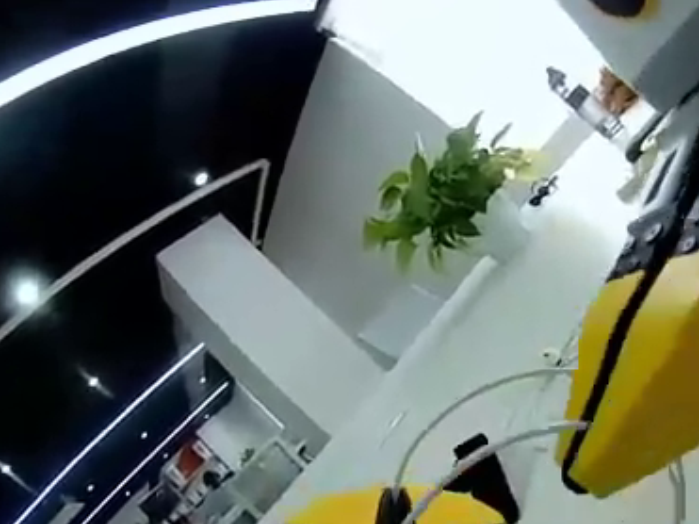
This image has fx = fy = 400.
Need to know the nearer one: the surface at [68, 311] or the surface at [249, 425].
surface at [68, 311]

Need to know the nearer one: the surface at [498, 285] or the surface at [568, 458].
surface at [568, 458]

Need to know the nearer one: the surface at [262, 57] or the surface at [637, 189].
surface at [637, 189]

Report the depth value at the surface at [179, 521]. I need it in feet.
12.4

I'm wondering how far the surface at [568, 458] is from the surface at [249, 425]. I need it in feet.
18.6

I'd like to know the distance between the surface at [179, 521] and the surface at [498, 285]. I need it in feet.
16.2

